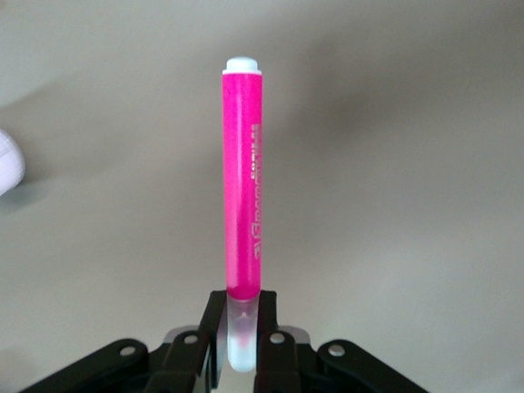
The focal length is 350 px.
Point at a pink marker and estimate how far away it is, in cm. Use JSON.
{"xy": [242, 80], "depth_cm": 12.0}
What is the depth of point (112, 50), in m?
0.293
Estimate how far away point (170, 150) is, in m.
0.337
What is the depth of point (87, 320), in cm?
47.0
